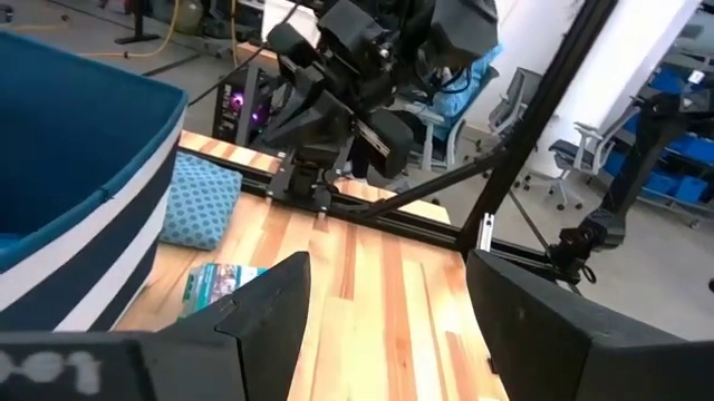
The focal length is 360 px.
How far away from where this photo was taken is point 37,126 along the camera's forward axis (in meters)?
0.38

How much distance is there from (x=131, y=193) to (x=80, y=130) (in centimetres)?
19.0

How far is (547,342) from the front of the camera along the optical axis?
0.225 ft

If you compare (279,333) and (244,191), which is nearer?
(279,333)

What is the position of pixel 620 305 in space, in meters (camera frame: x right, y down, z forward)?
(1.897, 0.739, 2.594)

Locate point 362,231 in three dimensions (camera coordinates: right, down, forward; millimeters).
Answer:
(5, 55, 731)

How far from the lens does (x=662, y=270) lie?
3.39m

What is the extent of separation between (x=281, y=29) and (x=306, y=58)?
0.04m

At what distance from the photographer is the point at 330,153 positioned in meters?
0.66

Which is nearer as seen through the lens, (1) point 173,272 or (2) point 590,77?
(1) point 173,272

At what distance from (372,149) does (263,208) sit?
1.308 ft

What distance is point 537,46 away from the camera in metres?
4.40

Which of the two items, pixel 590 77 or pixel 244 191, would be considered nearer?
pixel 244 191

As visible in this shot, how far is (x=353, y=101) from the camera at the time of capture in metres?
0.34

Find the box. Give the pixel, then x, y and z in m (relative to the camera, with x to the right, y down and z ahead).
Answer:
[218,284], at (-0.173, 0.099, 0.441)

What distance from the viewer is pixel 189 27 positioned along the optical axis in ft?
14.93

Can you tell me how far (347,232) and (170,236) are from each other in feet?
1.03

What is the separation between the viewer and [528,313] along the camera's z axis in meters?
0.07
